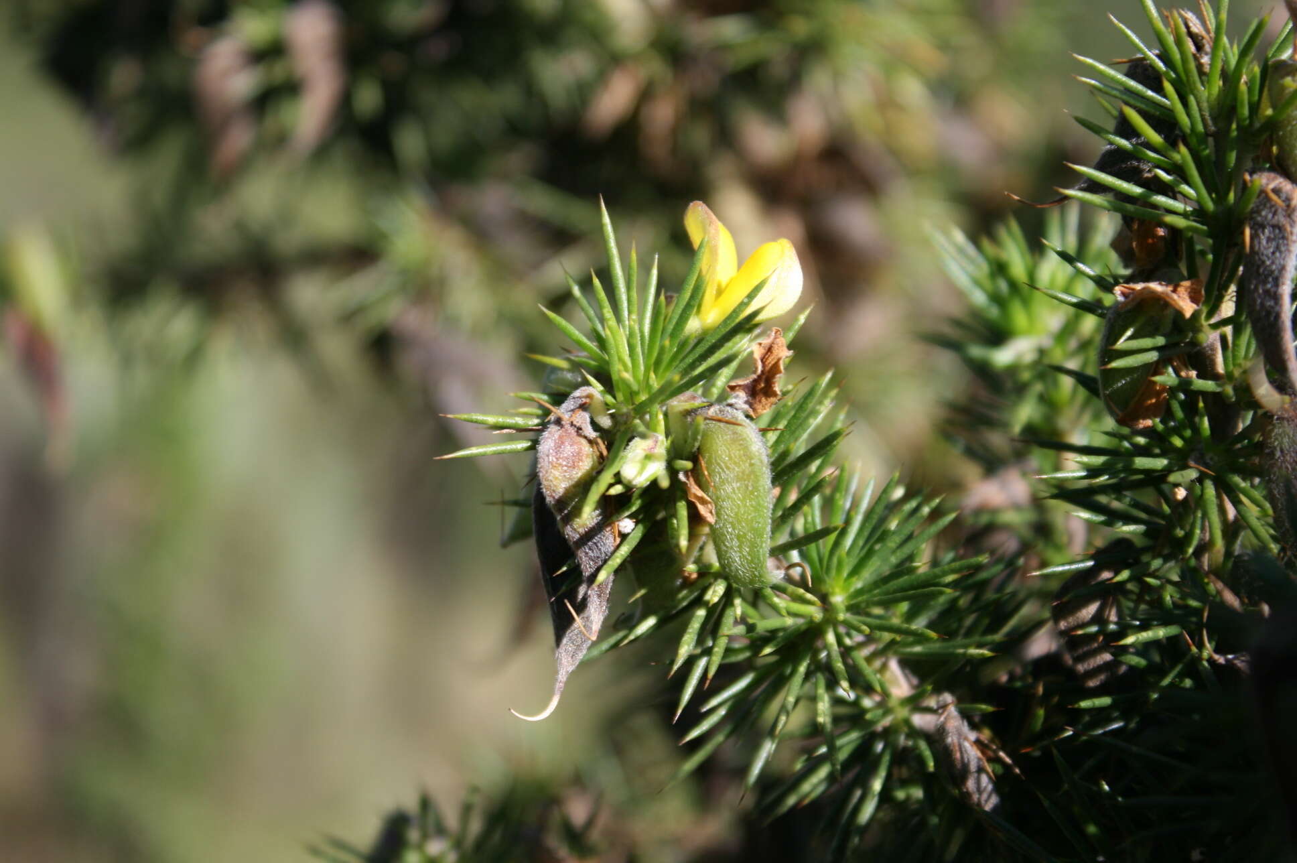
The dark seed pod seen at (571, 535) — how wide is it in reality?
From the image, the width of the dark seed pod seen at (571, 535) is estimated at 0.4 cm.
how long is the thing, the dark seed pod seen at (571, 535)
The real-world length of the dark seed pod seen at (571, 535) comes to approximately 1.8 cm.
What is the maximum extent of the green seed pod seen at (737, 493)?
At its longest, the green seed pod seen at (737, 493) measures roughly 1.0 cm.
